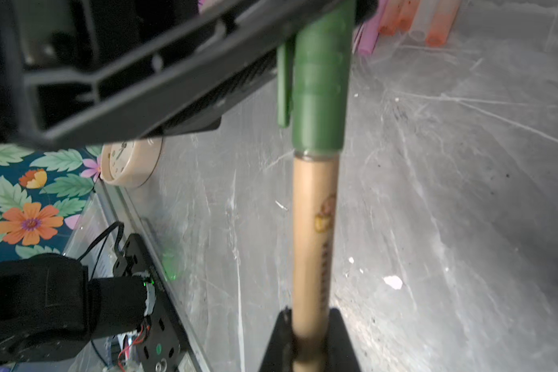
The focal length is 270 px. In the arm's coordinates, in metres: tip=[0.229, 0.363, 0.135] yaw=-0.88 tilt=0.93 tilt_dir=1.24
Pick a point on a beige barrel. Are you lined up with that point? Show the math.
Beige barrel: at (314, 228)
Spot straight below the gripper: (404, 287)
Error right in the image ≈ 0.022 m (measured in the arm's xy plane; from this camera angle, the point appears left of the landing spot)
Error up in the image ≈ 0.027 m
Image right, in the arm's axes = (cos(yaw), sin(yaw)) = (cos(-0.88), sin(-0.88)) = (0.637, -0.771)
Image up, in the arm's axes = (-sin(yaw), cos(yaw)) = (0.771, 0.637)
Move = error right × image right + error up × image up = 0.022 × (0.637, -0.771) + 0.027 × (0.771, 0.637) = (0.035, 0.000) m
Target = tip + move = (0.229, 0.363) + (0.035, 0.000) = (0.264, 0.363) m
Distance to move = √(0.035² + 0.000²) = 0.035 m
Lined up (within 0.02 m)? 0.035 ≥ 0.02, so no
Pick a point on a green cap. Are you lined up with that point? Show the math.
Green cap: at (320, 73)
Spot straight below the gripper: (404, 287)
Error right in the image ≈ 0.033 m (measured in the arm's xy plane; from this camera angle, the point appears left of the landing spot)
Error up in the image ≈ 0.057 m
Image right, in the arm's axes = (cos(yaw), sin(yaw)) = (cos(-0.88), sin(-0.88)) = (0.637, -0.771)
Image up, in the arm's axes = (-sin(yaw), cos(yaw)) = (0.771, 0.637)
Move = error right × image right + error up × image up = 0.033 × (0.637, -0.771) + 0.057 × (0.771, 0.637) = (0.065, 0.011) m
Target = tip + move = (0.229, 0.363) + (0.065, 0.011) = (0.294, 0.374) m
Distance to move = √(0.065² + 0.011²) = 0.066 m
Lined up (within 0.02 m)? 0.066 ≥ 0.02, so no
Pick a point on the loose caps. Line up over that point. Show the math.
Loose caps: at (421, 17)
Spot straight below the gripper: (404, 287)
Error right in the image ≈ 0.037 m
Error up in the image ≈ 0.194 m
Image right, in the arm's axes = (cos(yaw), sin(yaw)) = (cos(-0.88), sin(-0.88)) = (0.637, -0.771)
Image up, in the arm's axes = (-sin(yaw), cos(yaw)) = (0.771, 0.637)
Move = error right × image right + error up × image up = 0.037 × (0.637, -0.771) + 0.194 × (0.771, 0.637) = (0.173, 0.095) m
Target = tip + move = (0.229, 0.363) + (0.173, 0.095) = (0.402, 0.458) m
Distance to move = √(0.173² + 0.095²) = 0.197 m
Lined up to begin with (within 0.02 m)? 0.197 ≥ 0.02, so no
